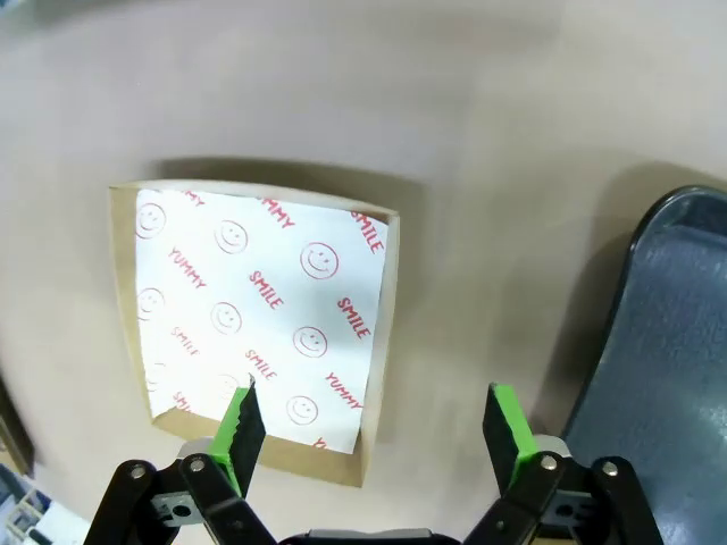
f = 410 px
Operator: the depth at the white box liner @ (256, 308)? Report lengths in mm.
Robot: Along the camera's viewing axis, the white box liner @ (256, 308) is 192 millimeters out.
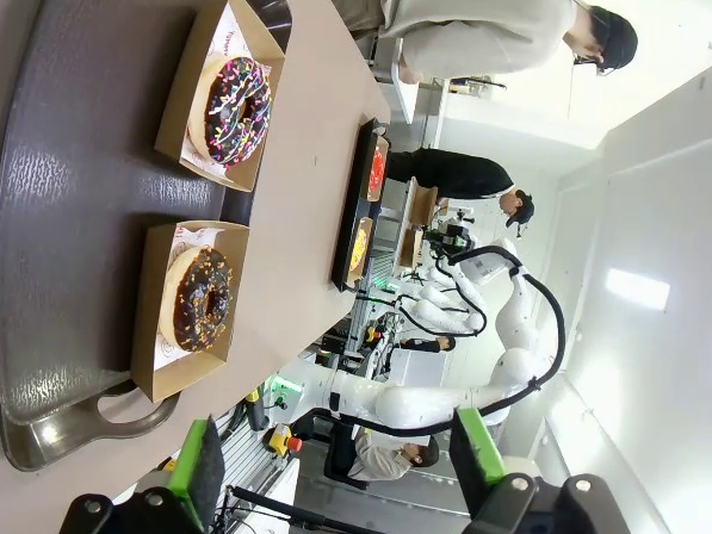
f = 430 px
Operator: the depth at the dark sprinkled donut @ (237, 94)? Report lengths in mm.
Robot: Along the camera's viewing axis, the dark sprinkled donut @ (237, 94) is 319 millimeters out.
